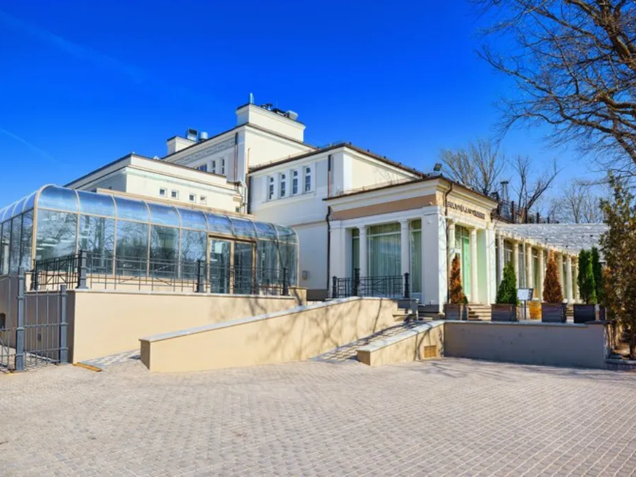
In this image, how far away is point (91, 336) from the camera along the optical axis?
12587 millimetres

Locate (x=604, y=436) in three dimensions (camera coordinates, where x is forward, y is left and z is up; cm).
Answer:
(695, -369, -255)

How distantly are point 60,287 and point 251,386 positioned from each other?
5.84m

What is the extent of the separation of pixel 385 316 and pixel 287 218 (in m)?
9.59

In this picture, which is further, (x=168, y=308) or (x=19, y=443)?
(x=168, y=308)

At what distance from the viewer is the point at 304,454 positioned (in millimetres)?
5795

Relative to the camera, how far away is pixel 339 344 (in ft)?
53.5

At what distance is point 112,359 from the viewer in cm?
1211

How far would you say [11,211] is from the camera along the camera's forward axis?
56.7 ft

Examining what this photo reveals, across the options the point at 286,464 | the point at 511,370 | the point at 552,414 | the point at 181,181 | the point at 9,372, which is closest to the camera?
the point at 286,464

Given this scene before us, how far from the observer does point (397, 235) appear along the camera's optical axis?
2185cm

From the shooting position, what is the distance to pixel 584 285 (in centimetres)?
1977

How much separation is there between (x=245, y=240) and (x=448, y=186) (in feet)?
27.2

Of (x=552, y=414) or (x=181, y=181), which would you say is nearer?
(x=552, y=414)

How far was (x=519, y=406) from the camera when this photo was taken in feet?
28.7

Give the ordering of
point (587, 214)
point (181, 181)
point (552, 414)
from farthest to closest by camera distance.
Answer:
1. point (587, 214)
2. point (181, 181)
3. point (552, 414)

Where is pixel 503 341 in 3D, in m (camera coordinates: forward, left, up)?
(16.05, -5.55, -3.07)

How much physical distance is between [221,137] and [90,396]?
2450 centimetres

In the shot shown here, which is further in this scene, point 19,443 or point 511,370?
point 511,370

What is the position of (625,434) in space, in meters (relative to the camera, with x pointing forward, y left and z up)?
(7.09, -4.03, -2.57)

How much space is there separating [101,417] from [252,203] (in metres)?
22.3

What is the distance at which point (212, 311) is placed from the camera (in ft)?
53.1

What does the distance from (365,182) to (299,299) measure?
756cm
